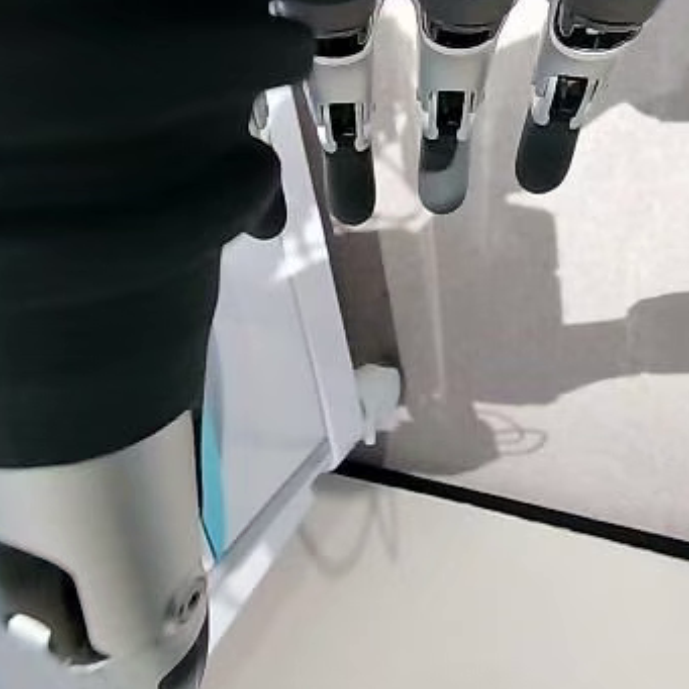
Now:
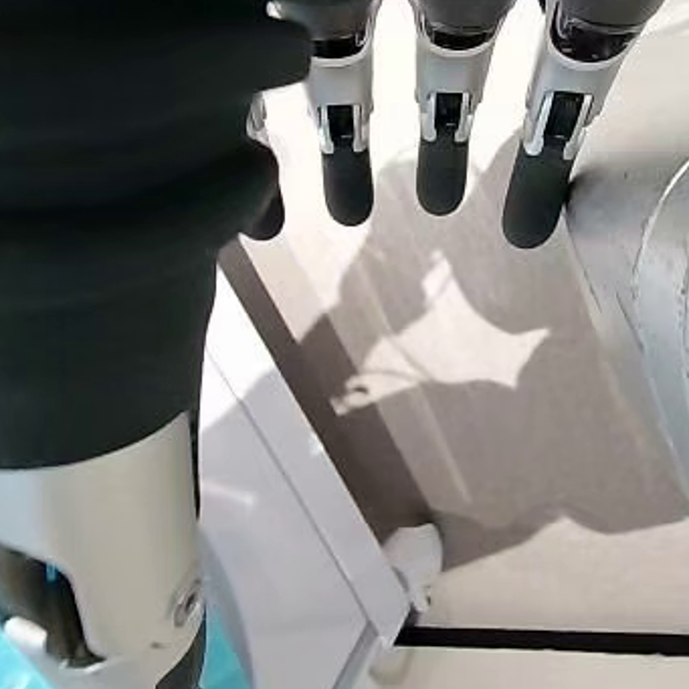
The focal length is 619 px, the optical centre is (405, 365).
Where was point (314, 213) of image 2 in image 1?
out of view
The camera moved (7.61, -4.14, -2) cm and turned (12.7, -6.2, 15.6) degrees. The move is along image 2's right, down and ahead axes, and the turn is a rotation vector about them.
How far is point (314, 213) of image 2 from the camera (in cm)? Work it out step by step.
In image 1: out of view, so can't triangulate
Estimated depth ~ 78.3 cm
